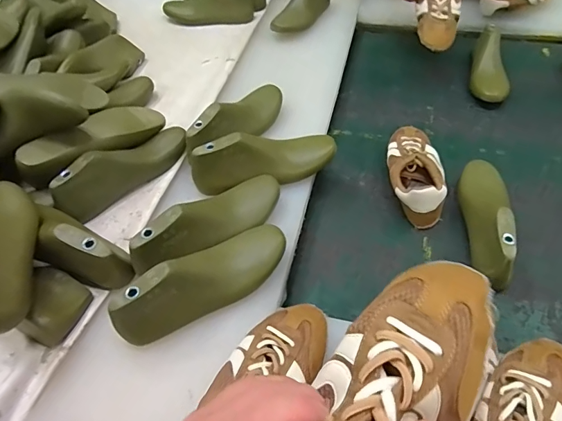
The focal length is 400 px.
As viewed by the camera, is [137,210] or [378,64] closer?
[137,210]

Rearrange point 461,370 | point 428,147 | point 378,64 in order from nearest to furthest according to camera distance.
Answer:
point 461,370 < point 428,147 < point 378,64

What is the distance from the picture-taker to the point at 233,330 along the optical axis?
1.709 ft

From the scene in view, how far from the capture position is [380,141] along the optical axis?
0.80 meters

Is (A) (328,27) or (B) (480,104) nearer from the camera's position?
(B) (480,104)

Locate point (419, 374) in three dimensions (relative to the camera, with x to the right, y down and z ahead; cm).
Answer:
(7.8, 9.3, 22.7)

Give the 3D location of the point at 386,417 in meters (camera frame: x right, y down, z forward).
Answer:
(0.056, 0.111, 0.215)

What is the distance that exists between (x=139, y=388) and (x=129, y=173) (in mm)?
342

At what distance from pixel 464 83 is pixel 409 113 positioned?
0.551 feet

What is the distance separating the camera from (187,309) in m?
0.51

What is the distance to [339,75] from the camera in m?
0.88

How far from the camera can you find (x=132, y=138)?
685 mm

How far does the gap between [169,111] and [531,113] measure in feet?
2.44

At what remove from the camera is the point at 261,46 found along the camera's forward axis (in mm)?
959

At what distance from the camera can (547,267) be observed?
591 mm

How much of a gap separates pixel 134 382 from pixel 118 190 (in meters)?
0.32

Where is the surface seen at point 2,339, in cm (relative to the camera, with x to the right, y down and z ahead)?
(-35.4, 16.4, 52.0)

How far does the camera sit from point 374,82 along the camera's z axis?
0.94 meters

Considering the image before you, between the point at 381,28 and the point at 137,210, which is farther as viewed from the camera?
the point at 381,28

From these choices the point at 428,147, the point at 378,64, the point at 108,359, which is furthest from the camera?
the point at 378,64

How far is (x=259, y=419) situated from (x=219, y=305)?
1.122 ft

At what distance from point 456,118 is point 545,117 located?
7.08 inches

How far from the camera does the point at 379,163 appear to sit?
0.76 meters
